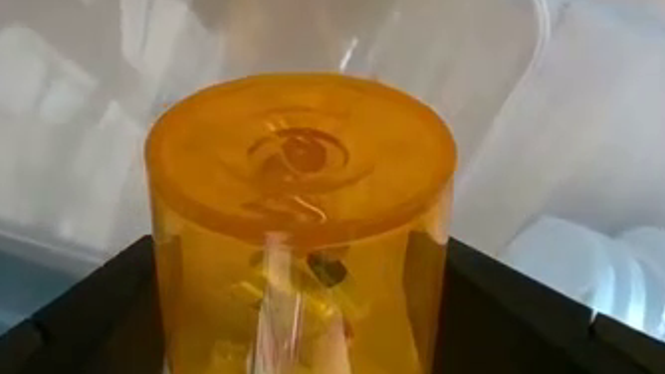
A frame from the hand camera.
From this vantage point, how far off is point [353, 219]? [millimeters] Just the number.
83
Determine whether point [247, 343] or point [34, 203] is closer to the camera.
point [247, 343]
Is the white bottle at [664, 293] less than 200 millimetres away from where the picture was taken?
Yes
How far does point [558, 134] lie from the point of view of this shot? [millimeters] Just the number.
178
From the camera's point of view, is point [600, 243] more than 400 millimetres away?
No
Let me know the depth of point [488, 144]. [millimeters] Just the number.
178
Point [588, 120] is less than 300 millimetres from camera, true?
Yes
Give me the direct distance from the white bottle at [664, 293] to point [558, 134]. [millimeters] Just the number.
46
